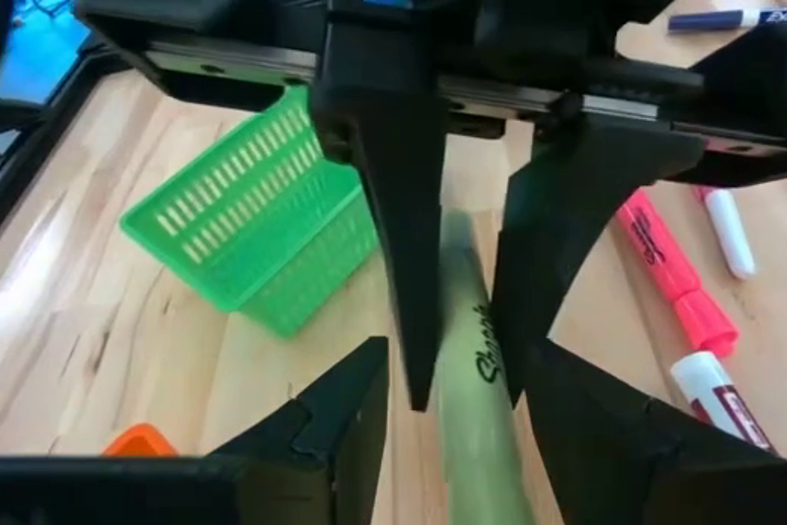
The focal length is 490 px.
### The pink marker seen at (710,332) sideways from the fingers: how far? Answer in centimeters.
12 cm right

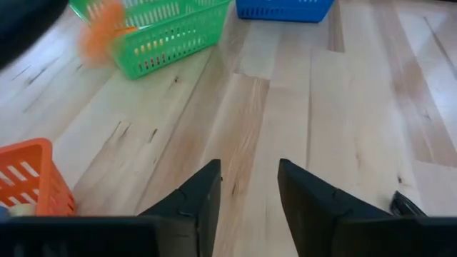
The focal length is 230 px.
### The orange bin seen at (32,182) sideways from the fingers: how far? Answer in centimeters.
14 cm left

